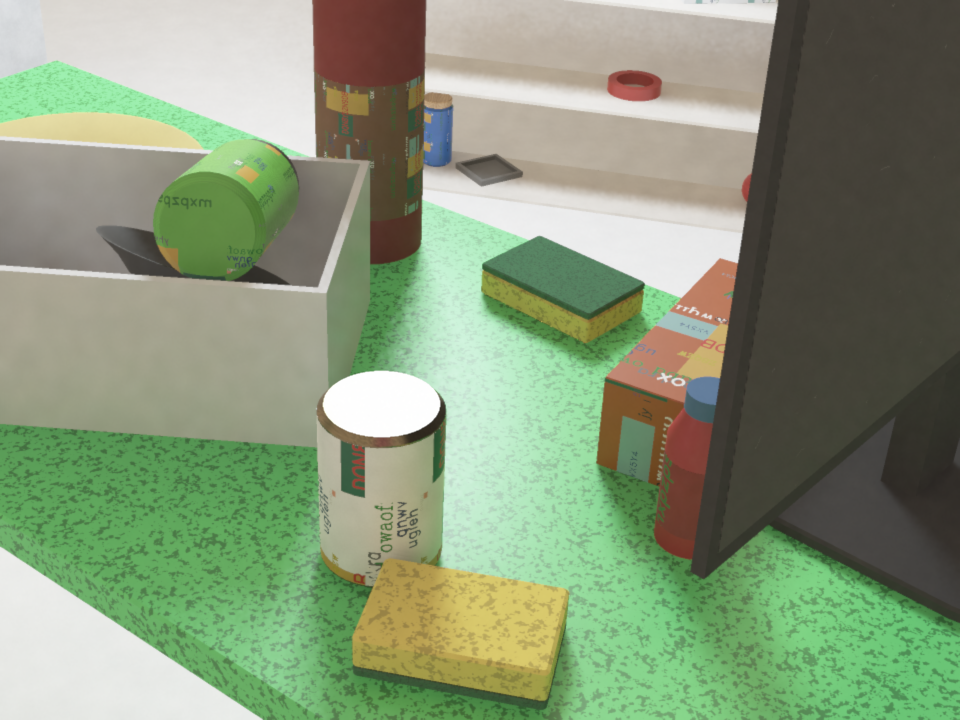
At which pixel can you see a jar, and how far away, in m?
(226, 210), 0.916 m

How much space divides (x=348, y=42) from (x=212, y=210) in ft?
0.751

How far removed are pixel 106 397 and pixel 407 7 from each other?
0.370 meters

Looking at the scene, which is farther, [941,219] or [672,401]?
[672,401]

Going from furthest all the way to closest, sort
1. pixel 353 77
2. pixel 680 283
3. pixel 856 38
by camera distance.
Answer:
1. pixel 680 283
2. pixel 353 77
3. pixel 856 38

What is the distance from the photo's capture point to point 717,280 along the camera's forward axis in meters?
1.035

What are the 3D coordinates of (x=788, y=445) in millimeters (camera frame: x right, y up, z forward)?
(149, -41, 692)

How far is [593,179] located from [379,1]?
203.2cm

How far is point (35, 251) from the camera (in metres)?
1.122

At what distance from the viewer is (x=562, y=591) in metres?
0.808

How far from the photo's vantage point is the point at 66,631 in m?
1.857

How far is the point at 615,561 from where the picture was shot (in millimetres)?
875

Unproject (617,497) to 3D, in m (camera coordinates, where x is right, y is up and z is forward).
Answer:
(0.089, -0.089, 0.929)

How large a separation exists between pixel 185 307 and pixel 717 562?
0.400m

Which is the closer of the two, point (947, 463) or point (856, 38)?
point (856, 38)

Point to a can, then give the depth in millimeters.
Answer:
(380,473), 796 millimeters

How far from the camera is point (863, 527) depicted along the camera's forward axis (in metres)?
0.897

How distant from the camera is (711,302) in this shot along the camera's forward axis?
3.306 ft

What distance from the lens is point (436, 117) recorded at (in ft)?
9.910
